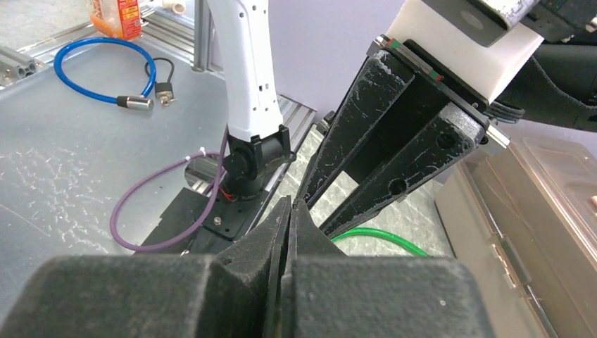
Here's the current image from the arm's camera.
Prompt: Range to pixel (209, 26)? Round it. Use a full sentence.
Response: The depth of pixel (209, 26) is 66 centimetres.

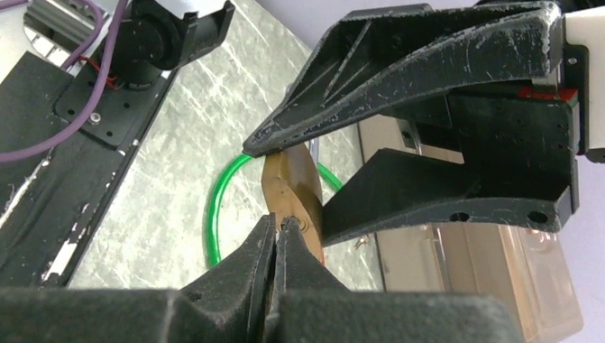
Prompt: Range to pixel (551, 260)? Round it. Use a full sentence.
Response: The depth of pixel (551, 260) is 56 centimetres.

